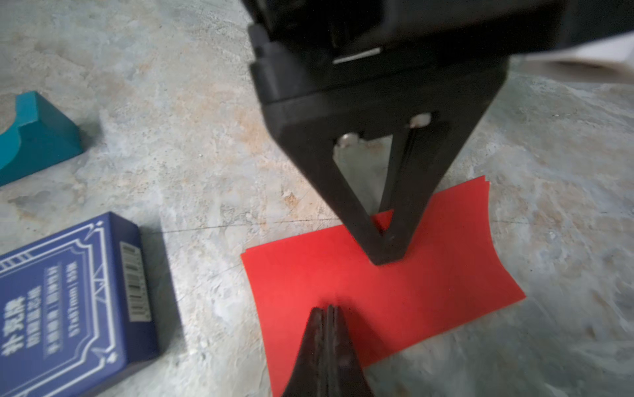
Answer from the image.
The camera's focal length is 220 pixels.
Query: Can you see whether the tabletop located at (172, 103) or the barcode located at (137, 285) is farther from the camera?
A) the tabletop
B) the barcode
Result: A
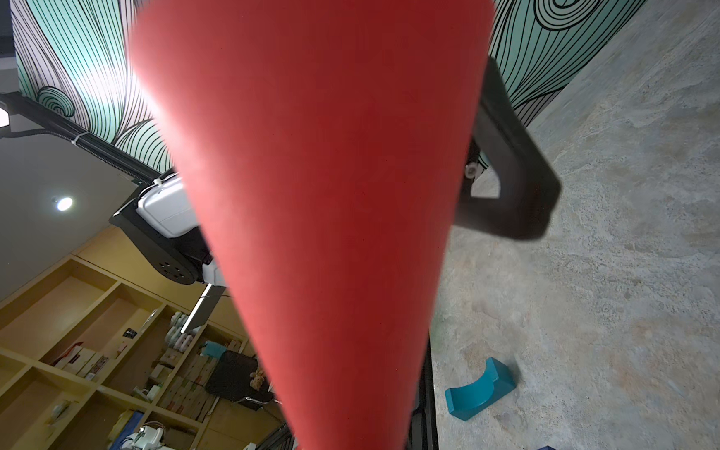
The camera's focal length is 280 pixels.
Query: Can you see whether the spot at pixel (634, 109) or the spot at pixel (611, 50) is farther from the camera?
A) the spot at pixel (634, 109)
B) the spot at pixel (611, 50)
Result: B
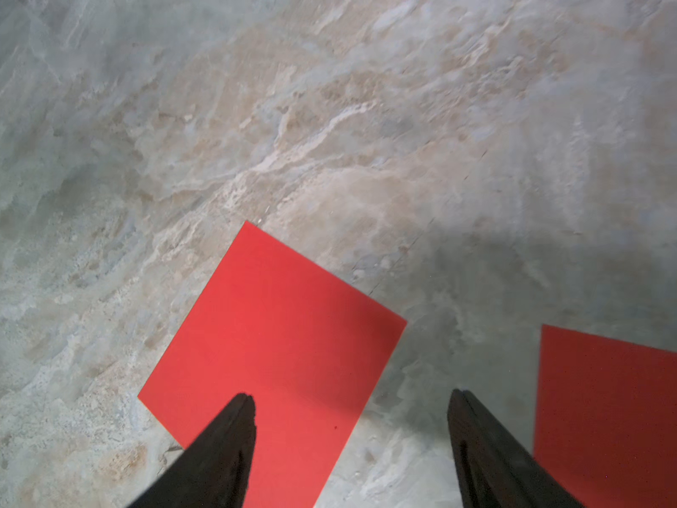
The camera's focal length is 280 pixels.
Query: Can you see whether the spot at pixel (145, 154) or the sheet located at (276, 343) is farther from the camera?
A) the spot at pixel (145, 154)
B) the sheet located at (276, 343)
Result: A
